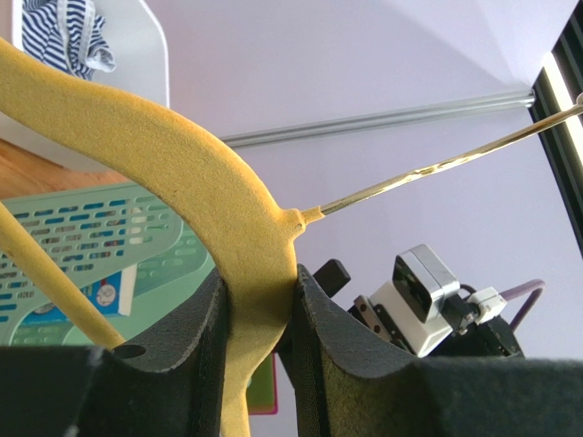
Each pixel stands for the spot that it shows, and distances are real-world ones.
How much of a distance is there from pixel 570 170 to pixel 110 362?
3.60 metres

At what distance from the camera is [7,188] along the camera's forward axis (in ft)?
1.76

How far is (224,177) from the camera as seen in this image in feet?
0.36

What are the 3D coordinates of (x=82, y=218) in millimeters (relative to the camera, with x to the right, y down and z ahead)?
(-237, 0, 454)

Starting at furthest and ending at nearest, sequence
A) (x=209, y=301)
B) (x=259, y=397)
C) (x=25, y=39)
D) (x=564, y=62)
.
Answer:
(x=564, y=62) > (x=259, y=397) > (x=25, y=39) > (x=209, y=301)

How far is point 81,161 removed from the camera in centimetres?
60.5

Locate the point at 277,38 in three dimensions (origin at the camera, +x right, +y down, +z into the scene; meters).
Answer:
(-0.030, -0.374, 0.863)

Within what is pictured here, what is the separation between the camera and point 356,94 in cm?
104.7

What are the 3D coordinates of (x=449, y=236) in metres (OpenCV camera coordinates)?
(0.359, 0.041, 0.978)

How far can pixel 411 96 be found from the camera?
107.0 cm

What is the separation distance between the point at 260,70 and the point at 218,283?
2.936ft

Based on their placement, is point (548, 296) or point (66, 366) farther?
point (548, 296)

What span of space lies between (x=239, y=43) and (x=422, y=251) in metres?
0.72

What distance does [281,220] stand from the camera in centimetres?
11.6

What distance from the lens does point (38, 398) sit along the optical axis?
30mm

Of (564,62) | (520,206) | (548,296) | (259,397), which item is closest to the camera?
(259,397)

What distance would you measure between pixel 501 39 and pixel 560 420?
41.97 inches

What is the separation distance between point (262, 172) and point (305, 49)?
34.7 centimetres

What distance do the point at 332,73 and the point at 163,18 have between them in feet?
1.27

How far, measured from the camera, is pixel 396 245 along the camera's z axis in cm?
98.9

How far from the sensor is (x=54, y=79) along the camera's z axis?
10.2 cm

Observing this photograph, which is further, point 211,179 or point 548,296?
point 548,296

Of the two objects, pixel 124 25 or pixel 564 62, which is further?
pixel 564 62
